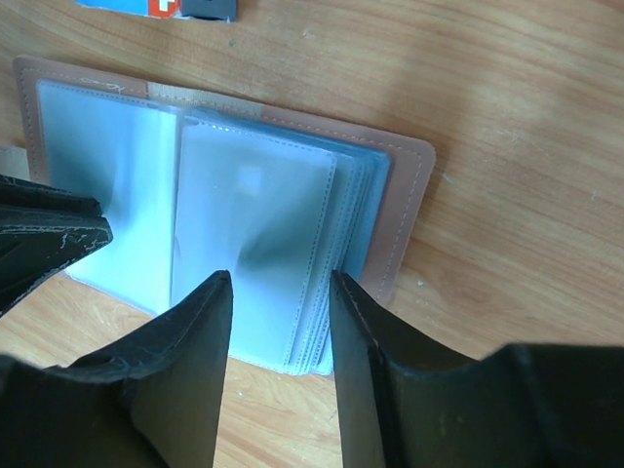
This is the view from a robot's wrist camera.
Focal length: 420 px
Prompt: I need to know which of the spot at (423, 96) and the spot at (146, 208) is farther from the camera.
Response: The spot at (146, 208)

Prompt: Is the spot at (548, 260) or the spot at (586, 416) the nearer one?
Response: The spot at (586, 416)

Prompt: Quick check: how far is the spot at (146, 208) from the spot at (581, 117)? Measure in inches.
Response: Approximately 5.9 in

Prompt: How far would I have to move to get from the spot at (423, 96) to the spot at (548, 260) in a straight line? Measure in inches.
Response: Approximately 2.7 in

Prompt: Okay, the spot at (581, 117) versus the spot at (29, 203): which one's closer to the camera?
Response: The spot at (581, 117)

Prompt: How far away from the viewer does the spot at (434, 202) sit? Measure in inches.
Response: Approximately 5.6 in

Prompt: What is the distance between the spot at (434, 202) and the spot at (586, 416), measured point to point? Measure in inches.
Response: Approximately 4.5 in

